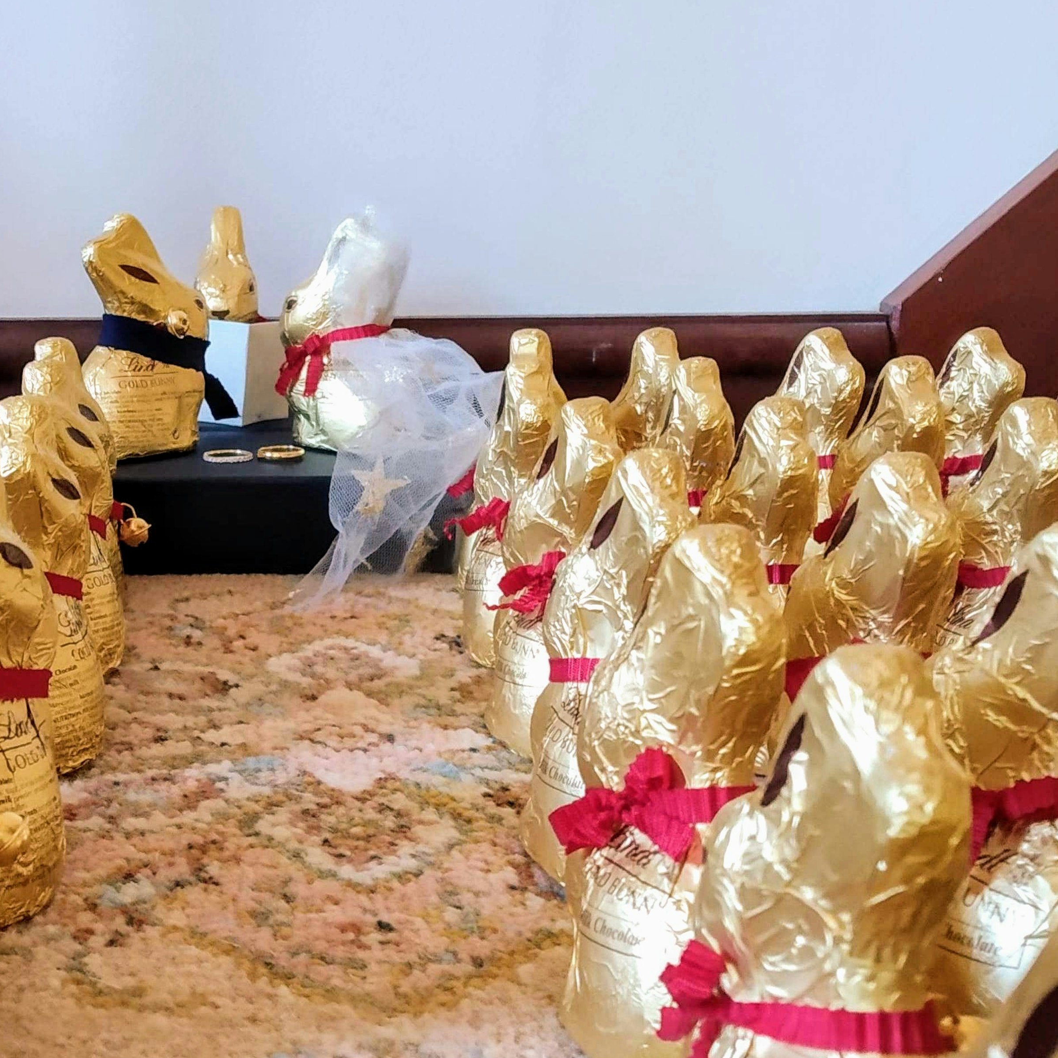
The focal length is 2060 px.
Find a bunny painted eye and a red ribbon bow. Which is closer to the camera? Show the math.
Bunny painted eye: at (1043, 1030), depth ~ 23.4 cm
Red ribbon bow: at (773, 1023), depth ~ 30.2 cm
Depths: 23.4 < 30.2
Closer: bunny painted eye
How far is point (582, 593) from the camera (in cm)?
44.4
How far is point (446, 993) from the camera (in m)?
0.413
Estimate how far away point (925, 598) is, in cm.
41.4
